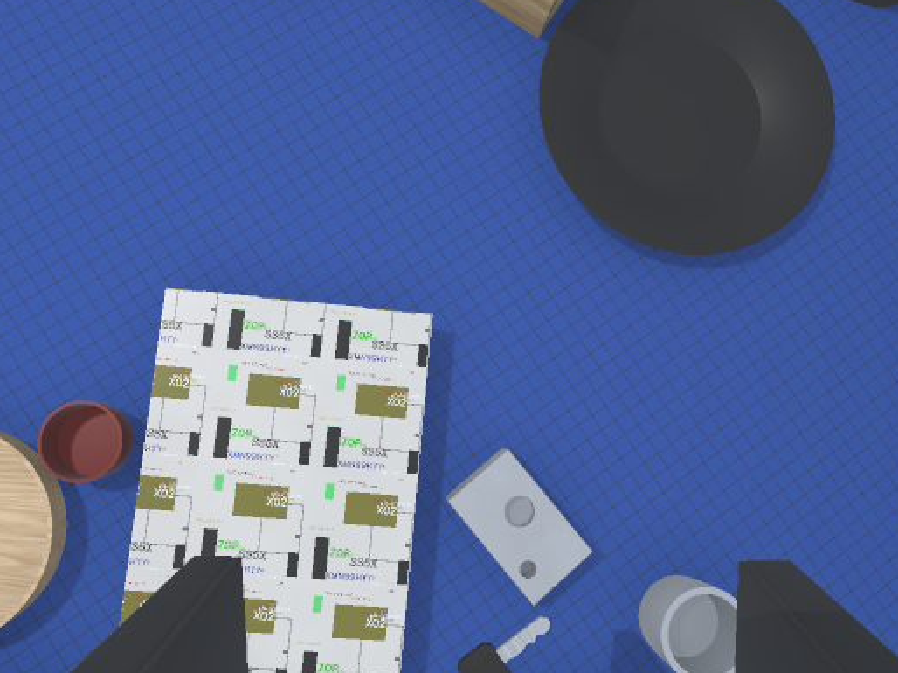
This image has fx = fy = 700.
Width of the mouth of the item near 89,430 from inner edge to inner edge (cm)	4 centimetres
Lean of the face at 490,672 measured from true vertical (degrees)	90 deg
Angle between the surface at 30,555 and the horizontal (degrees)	0 deg
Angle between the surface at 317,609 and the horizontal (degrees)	0 deg
